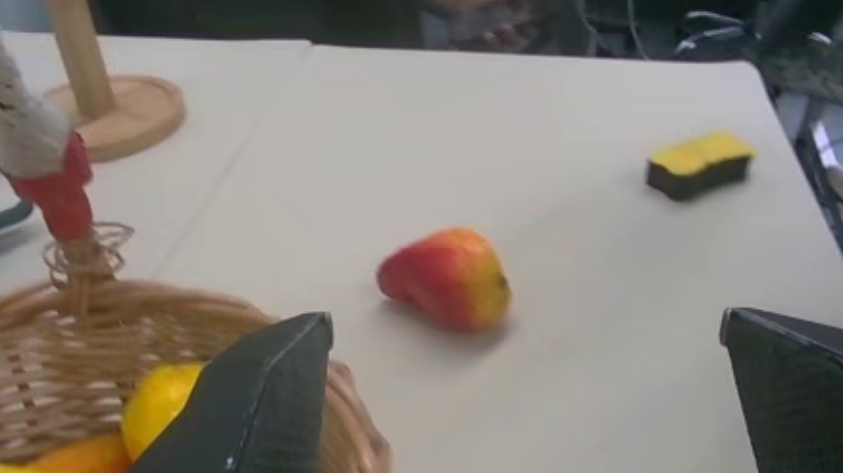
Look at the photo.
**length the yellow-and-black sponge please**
Roughly 78 mm.

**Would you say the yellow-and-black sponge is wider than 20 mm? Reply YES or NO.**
YES.

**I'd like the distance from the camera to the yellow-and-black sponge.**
Roughly 516 mm.

